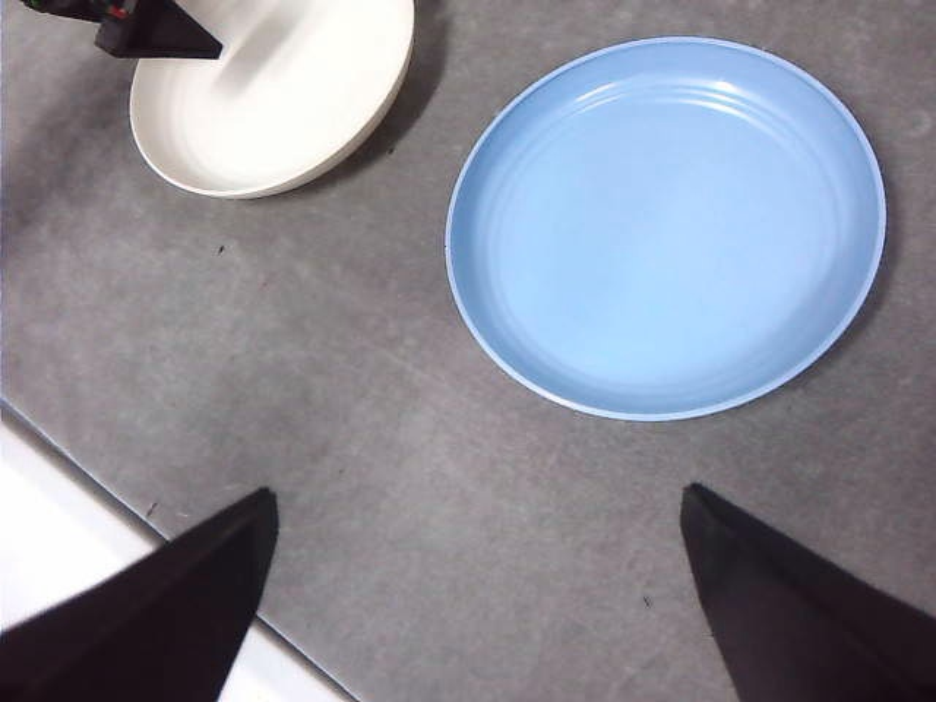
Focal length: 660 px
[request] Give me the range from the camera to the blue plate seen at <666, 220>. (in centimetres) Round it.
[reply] Its depth is about 33 cm.
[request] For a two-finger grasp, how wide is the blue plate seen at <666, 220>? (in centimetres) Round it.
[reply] Probably around 20 cm.
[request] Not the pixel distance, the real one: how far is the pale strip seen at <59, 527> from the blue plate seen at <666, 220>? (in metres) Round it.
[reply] It comes to 0.37 m.
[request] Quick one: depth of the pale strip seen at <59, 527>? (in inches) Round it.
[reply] The pale strip seen at <59, 527> sits about 15 in away.
